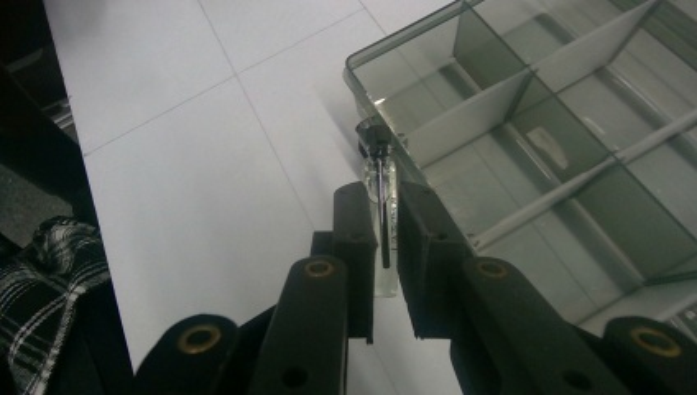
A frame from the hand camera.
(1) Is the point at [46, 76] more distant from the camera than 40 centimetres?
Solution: Yes.
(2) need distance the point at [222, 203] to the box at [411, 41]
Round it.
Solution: 13 centimetres.
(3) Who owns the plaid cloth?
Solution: Can't tell from the photo.
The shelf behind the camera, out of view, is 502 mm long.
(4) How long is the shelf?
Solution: The shelf is 502 mm long.
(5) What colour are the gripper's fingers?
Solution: The gripper's fingers are black.
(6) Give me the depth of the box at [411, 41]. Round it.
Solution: 17 centimetres.
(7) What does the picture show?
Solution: A black gripper is positioned around a small clear vial with a dark top, beside a see-through divided container on a pale surface.
